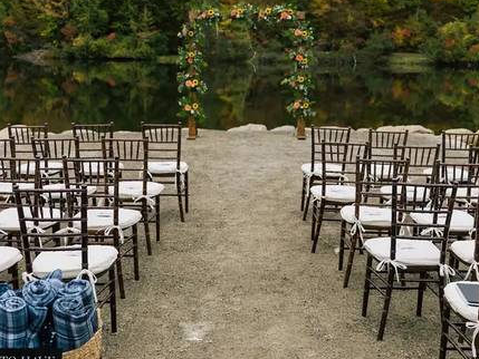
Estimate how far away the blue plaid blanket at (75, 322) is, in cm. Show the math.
Edges: (75, 292), (75, 349)
Actual size: about 33.9 cm
Size in the image = 349 - 292 = 57 px
Focal length: about 600 px
Depth = focal length * actual size / size in the image = 600 * 33.9 / 57 = 356.8 cm
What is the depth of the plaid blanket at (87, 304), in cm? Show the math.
Edges: (66, 283), (99, 329)
Actual size: about 36.0 cm
Size in the image = sqrt((99 - 66)^2 + (329 - 283)^2) = 57 px
Depth = focal length * actual size / size in the image = 600 * 36.0 / 57 = 378.9 cm
